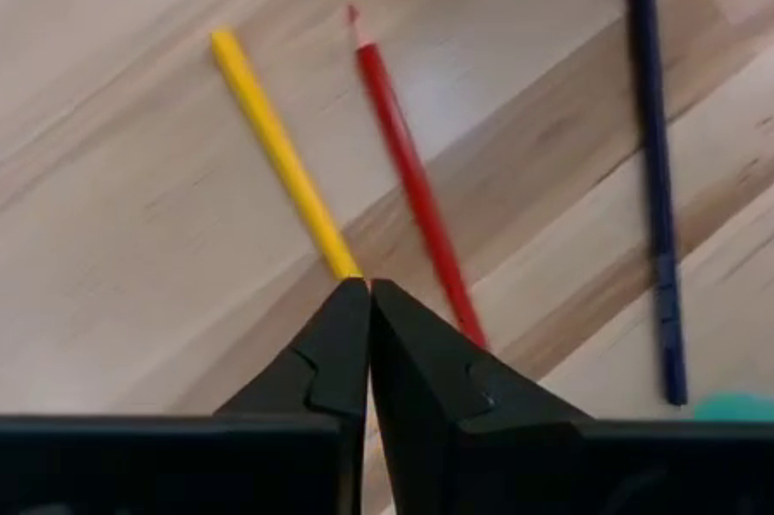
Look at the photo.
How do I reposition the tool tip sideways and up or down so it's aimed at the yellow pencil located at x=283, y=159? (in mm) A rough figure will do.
Left by 24mm / up by 10mm
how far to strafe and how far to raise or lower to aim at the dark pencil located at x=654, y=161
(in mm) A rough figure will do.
Right by 107mm / up by 4mm
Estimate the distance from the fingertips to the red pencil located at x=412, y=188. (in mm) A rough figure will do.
83mm
